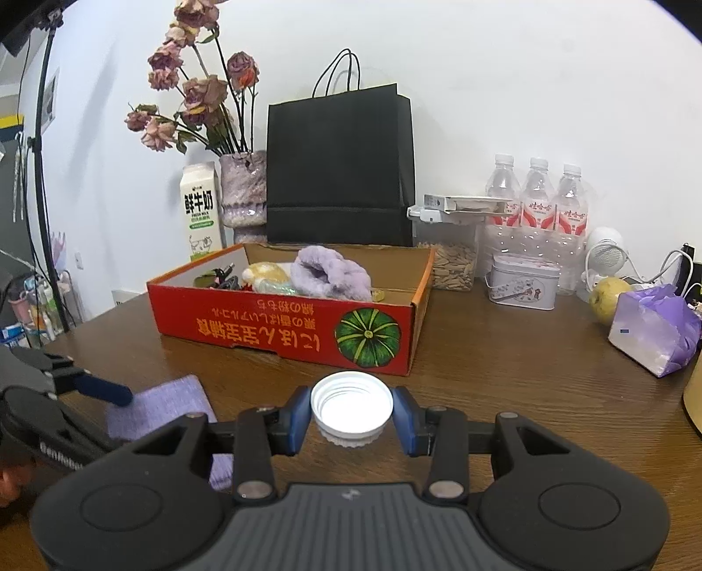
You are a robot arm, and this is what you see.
Judging from the image, how far is the surface at (x=335, y=317) from the surface at (x=243, y=54) in mm? Number only.
485

Judging from the image, how far is the surface at (x=391, y=363) from the surface at (x=399, y=489) in mm? Number only.
234

Judging from the image, how far is the surface at (x=468, y=549) from the surface at (x=97, y=182) in mm? Number only.
1495

camera to the surface at (x=399, y=489) distance pls
Use mm. Number only.
57

